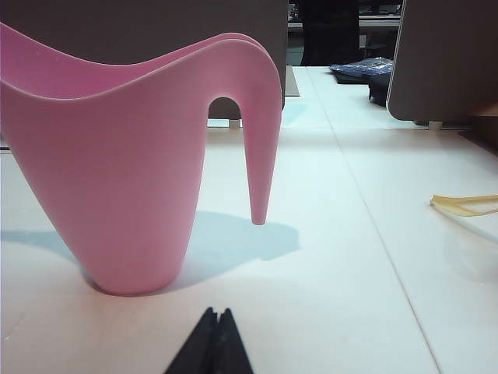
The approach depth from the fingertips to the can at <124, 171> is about fourteen centimetres.
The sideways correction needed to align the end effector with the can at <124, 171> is eight centimetres left.
